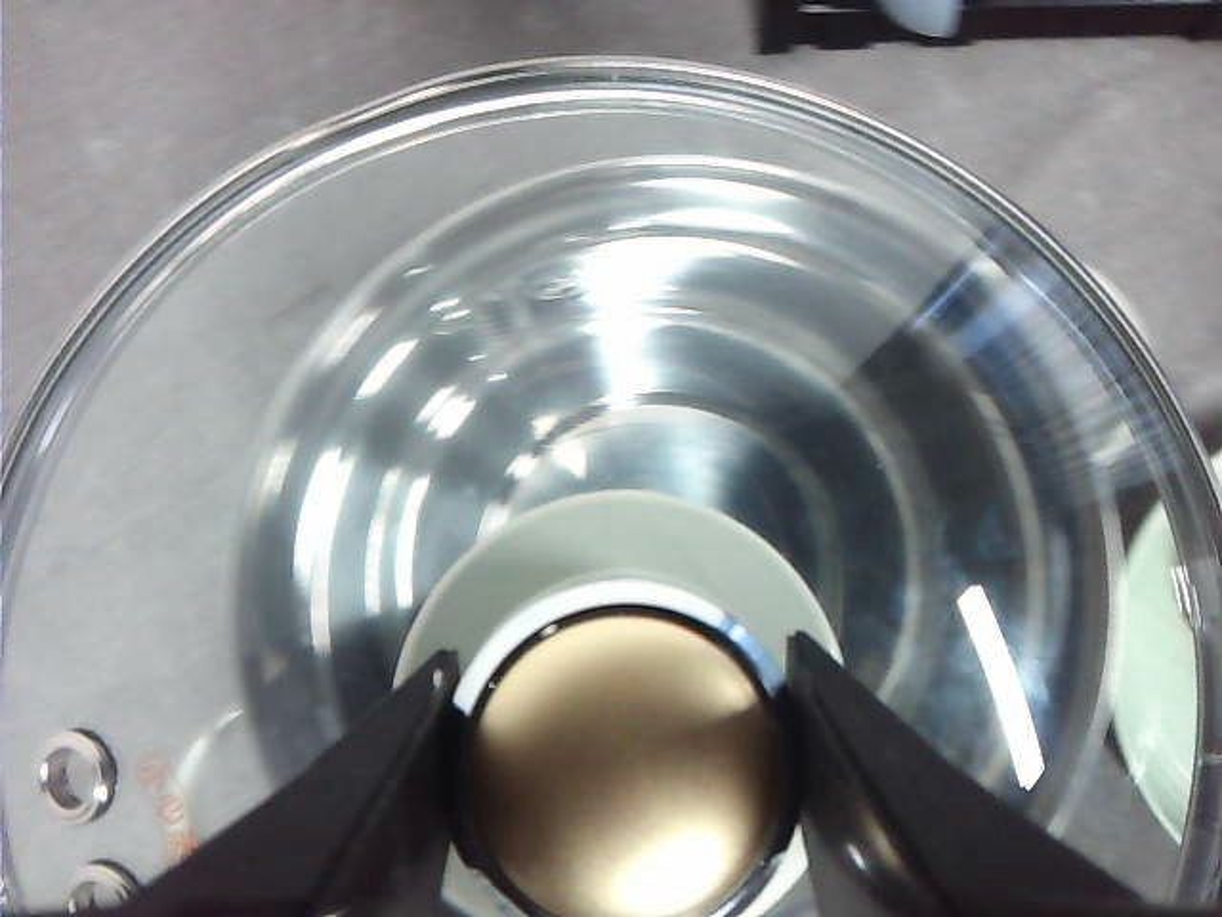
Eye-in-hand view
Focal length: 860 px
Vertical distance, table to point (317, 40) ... 0 mm
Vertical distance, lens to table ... 374 mm
